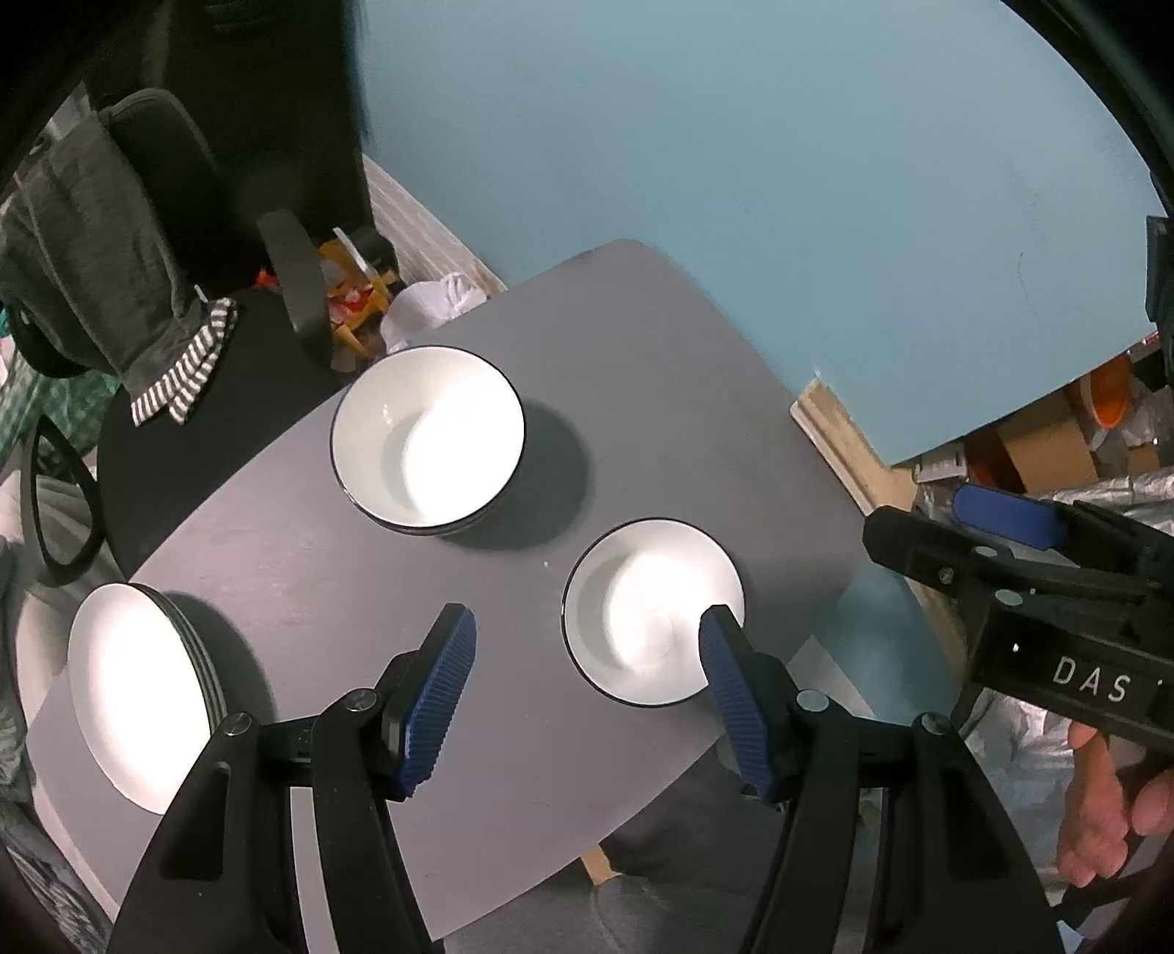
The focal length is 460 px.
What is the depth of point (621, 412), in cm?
32.3
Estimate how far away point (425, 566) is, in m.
0.273
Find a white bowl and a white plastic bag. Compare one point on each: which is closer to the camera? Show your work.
White bowl: pixel (637, 594), depth ≈ 27.8 cm
White plastic bag: pixel (422, 306), depth ≈ 64.7 cm
Compare the depths: 27.8 < 64.7
Closer to the camera: white bowl
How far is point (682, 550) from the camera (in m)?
0.266
